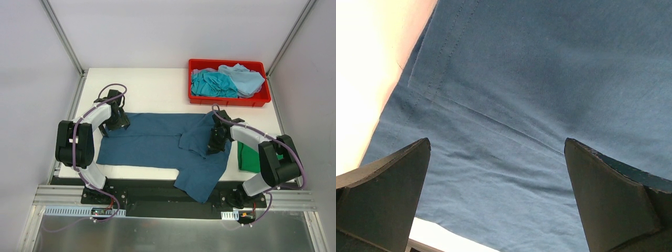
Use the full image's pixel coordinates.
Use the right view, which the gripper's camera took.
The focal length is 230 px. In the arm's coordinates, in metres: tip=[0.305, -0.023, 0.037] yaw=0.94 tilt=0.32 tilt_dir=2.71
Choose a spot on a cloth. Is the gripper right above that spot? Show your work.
Cloth: at (544, 79)
Spot straight below the gripper: (499, 121)
Offset right in the image ≈ 0.030 m
Offset up in the image ≈ 0.035 m
Image right, in the arm's axes = (cos(yaw), sin(yaw)) = (cos(0.94), sin(0.94)) = (0.590, 0.808)
Image up, in the arm's axes = (-sin(yaw), cos(yaw)) = (-0.808, 0.590)
Move = offset right × image right + offset up × image up = 0.030 × (0.590, 0.808) + 0.035 × (-0.808, 0.590) = (-0.011, 0.045) m
New position = tip + move = (0.305, -0.023) + (-0.011, 0.045) = (0.294, 0.022) m
Length of the move = √((-0.011)² + 0.045²) = 0.046 m
Lined up (within 0.02 m)? 0.046 ≥ 0.02, so no
